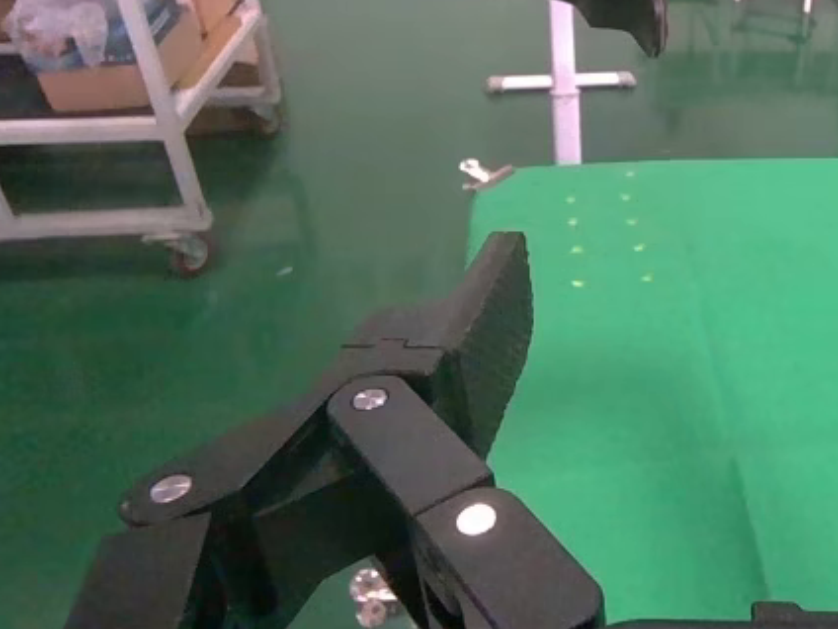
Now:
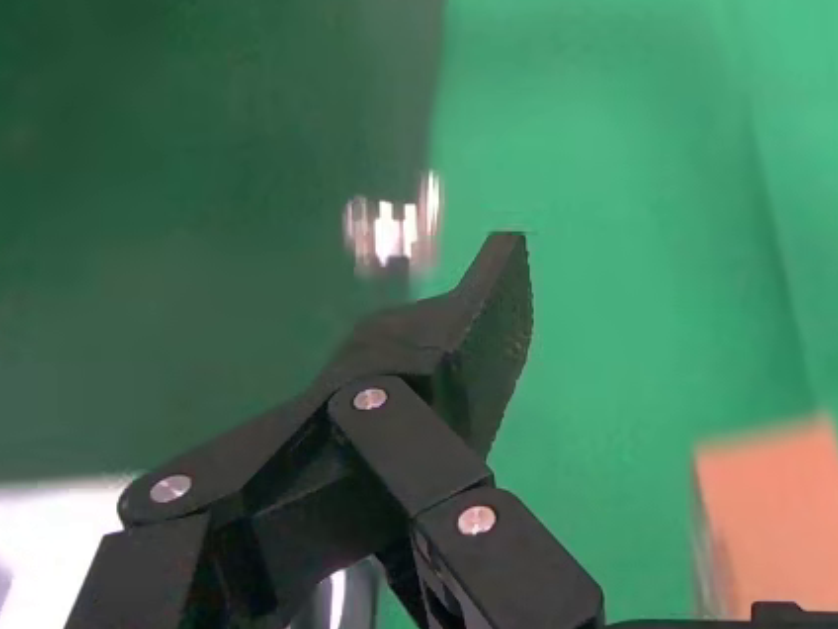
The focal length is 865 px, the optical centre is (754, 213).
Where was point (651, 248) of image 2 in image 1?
[649, 592]
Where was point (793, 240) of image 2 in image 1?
[786, 576]
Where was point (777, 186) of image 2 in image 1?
[768, 522]
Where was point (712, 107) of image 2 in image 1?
[703, 445]
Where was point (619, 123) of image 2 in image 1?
[616, 465]
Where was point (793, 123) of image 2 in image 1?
[779, 457]
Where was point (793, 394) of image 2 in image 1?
out of view
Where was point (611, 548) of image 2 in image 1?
out of view
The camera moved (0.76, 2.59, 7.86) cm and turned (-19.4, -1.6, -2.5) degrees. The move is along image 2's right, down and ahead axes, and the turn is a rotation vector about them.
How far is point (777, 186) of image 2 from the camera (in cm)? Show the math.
Match in image 1: (768, 522)
Lens distortion: small
Corrected for the turn = (768, 522) rotated by (19.4, 1.6, 2.5) degrees = (784, 218)
Parallax in y = 218 - 186 = 32 px
Pixels from centre = 218 - 213 = 5 px
Depth = (focal length · move down - pixels from centre · move ahead) / parallax = (865 · 2.59 - 5 · 7.86) / 32 = (2240.35 - 39.3) / 32 = 2201.05 / 32 = 68.8 cm
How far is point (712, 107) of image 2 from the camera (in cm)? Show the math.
Match in image 1: (703, 445)
Lens distortion: small
Corrected for the turn = (703, 445) rotated by (19.4, 1.6, 2.5) degrees = (725, 145)
Parallax in y = 145 - 107 = 38 px
Pixels from centre = 145 - 213 = -68 px
Depth = (focal length · move down - pixels from centre · move ahead) / parallax = (865 · 2.59 - (-68) · 7.86) / 38 = (2240.35 - (-534.48)) / 38 = 2774.83 / 38 = 73.0 cm
